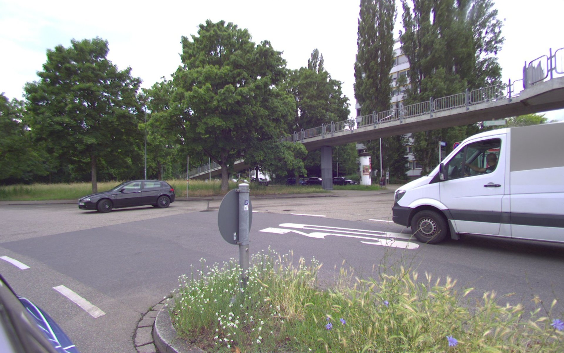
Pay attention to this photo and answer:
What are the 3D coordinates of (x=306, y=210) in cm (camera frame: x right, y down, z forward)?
(128, 147, 1281)

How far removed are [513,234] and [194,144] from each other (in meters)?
19.5

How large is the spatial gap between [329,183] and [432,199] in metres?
23.9

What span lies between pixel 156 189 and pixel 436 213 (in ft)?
41.1

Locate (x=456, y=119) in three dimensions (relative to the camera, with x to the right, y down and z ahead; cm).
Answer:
(1228, -373, 2018)

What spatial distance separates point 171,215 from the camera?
11842mm

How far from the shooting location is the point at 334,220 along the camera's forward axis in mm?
9506

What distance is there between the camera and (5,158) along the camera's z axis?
97.8 ft

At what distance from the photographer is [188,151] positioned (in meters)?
25.6

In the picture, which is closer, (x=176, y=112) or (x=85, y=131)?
(x=176, y=112)

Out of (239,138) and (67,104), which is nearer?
(67,104)

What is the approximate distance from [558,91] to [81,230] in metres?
15.7

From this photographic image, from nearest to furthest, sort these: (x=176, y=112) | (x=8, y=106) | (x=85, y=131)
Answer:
(x=176, y=112) → (x=85, y=131) → (x=8, y=106)

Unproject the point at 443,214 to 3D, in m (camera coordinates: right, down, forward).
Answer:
(3.37, 0.78, 5.96)

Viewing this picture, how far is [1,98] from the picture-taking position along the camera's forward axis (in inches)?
969

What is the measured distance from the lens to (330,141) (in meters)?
28.6

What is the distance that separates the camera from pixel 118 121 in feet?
69.7

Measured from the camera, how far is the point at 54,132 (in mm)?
19940

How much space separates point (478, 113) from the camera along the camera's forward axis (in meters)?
19.1

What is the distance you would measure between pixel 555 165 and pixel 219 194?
855 inches

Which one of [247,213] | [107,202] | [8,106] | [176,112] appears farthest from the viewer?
[8,106]

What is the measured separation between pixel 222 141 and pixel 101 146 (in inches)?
376

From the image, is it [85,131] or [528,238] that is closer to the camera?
[528,238]
